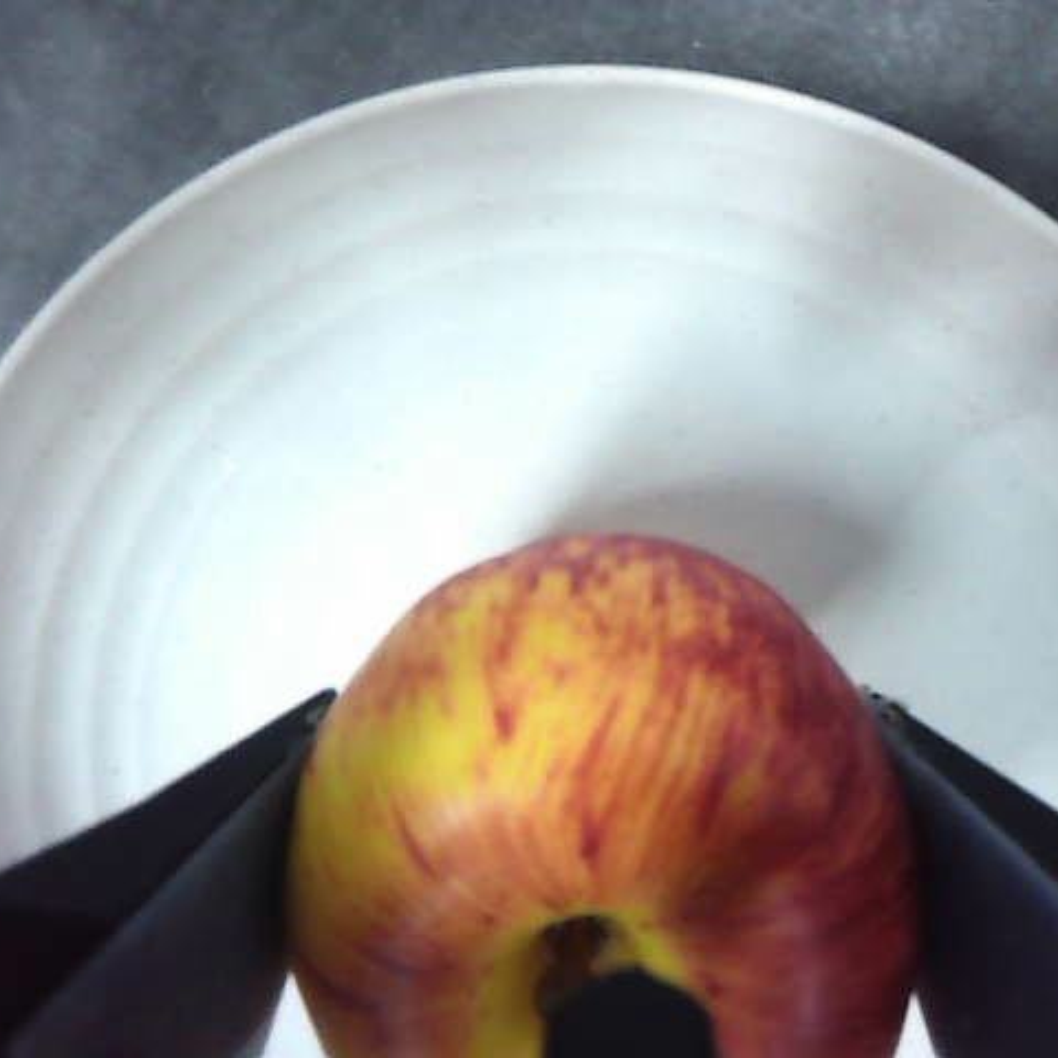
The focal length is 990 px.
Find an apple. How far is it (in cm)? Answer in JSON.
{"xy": [602, 761], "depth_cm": 8.7}
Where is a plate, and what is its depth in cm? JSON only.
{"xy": [470, 318], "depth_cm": 14.5}
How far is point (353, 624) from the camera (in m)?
0.155
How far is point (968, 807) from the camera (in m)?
0.101
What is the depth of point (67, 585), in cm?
14.7
